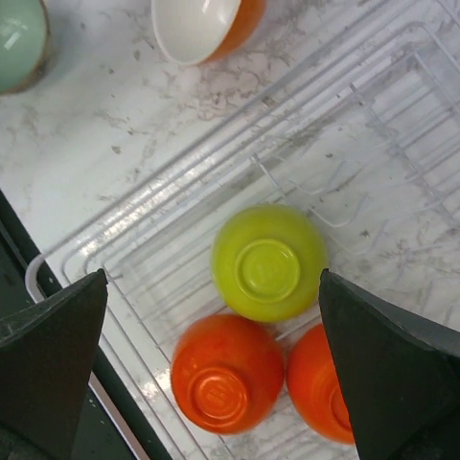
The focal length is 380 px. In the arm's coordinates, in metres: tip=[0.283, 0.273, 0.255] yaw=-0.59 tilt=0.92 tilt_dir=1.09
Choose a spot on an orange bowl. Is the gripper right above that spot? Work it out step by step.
Orange bowl: at (312, 385)
Going straight down, the gripper lands at: (242, 264)
Gap right in the image: about 0.055 m
Gap up in the image: about -0.103 m
Image right, in the arm's axes = (cos(yaw), sin(yaw)) = (cos(-0.59), sin(-0.59)) = (0.831, -0.556)
Image up, in the arm's axes = (-sin(yaw), cos(yaw)) = (0.556, 0.831)
Move = gap right * image right + gap up * image up = 0.055 * (0.831, -0.556) + (-0.103) * (0.556, 0.831) = (-0.012, -0.116) m
Target = tip + move = (0.283, 0.273) + (-0.012, -0.116) = (0.271, 0.157) m
Distance to move = sqrt((-0.012)^2 + (-0.116)^2) = 0.117 m
Lined up (within 0.02 m)? 0.117 >= 0.02, so no
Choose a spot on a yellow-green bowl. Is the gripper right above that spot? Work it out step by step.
Yellow-green bowl: at (270, 259)
Going straight down, the gripper lands at: (242, 264)
Gap right in the image: about 0.022 m
Gap up in the image: about 0.004 m
Image right, in the arm's axes = (cos(yaw), sin(yaw)) = (cos(-0.59), sin(-0.59)) = (0.831, -0.556)
Image up, in the arm's axes = (-sin(yaw), cos(yaw)) = (0.556, 0.831)
Move = gap right * image right + gap up * image up = 0.022 * (0.831, -0.556) + 0.004 * (0.556, 0.831) = (0.021, -0.009) m
Target = tip + move = (0.283, 0.273) + (0.021, -0.009) = (0.304, 0.264) m
Distance to move = sqrt(0.021^2 + (-0.009)^2) = 0.023 m
Lined up (within 0.02 m)? 0.023 >= 0.02, so no
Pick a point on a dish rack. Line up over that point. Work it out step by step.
Dish rack: at (389, 136)
Going straight down, the gripper lands at: (242, 264)
Gap right in the image: about 0.140 m
Gap up in the image: about 0.120 m
Image right, in the arm's axes = (cos(yaw), sin(yaw)) = (cos(-0.59), sin(-0.59)) = (0.831, -0.556)
Image up, in the arm's axes = (-sin(yaw), cos(yaw)) = (0.556, 0.831)
Move = gap right * image right + gap up * image up = 0.140 * (0.831, -0.556) + 0.120 * (0.556, 0.831) = (0.183, 0.022) m
Target = tip + move = (0.283, 0.273) + (0.183, 0.022) = (0.466, 0.295) m
Distance to move = sqrt(0.183^2 + 0.022^2) = 0.184 m
Lined up before moving (within 0.02 m)? 0.184 >= 0.02, so no
